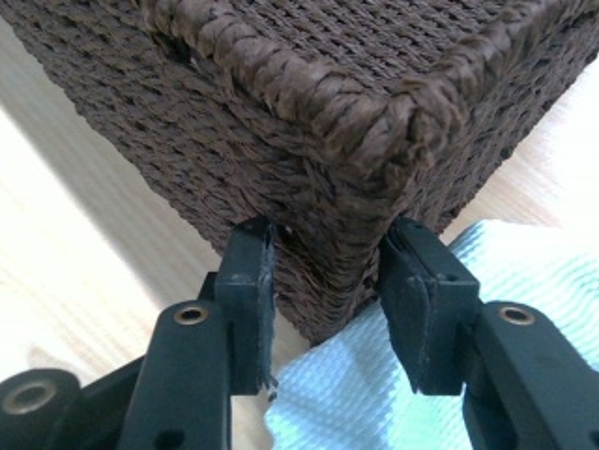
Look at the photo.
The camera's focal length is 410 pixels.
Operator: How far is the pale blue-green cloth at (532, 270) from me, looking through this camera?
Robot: 132 mm
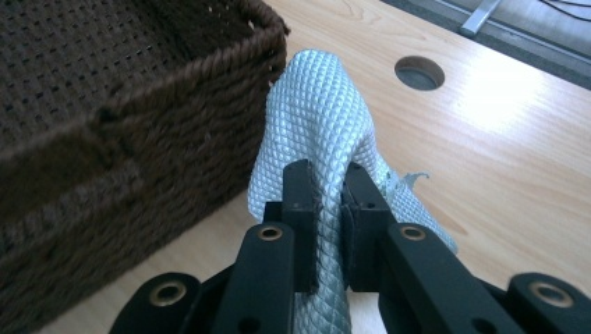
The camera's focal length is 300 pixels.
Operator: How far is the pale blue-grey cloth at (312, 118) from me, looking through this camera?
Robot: 105 mm
